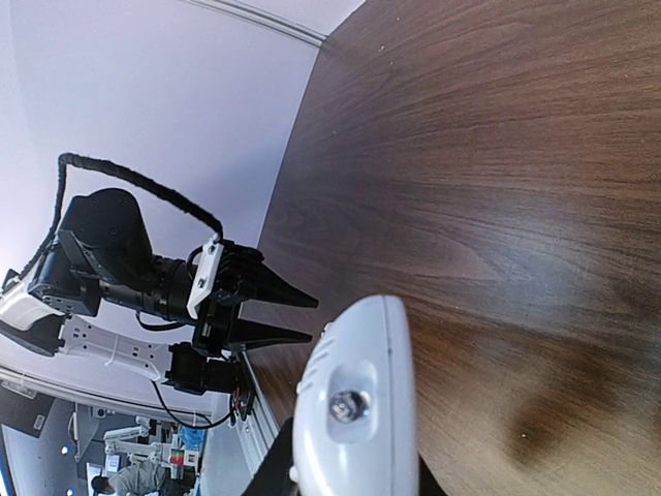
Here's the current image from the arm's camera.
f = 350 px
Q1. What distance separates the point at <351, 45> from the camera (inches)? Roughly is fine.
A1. 21 in

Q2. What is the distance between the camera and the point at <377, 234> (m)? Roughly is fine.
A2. 0.32 m

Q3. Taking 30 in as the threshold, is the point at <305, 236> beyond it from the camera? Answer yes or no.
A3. no

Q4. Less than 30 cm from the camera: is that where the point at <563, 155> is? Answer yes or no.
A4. yes

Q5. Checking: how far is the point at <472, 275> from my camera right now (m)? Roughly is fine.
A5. 0.21 m

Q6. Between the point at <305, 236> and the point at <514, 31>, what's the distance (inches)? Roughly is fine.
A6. 15 in

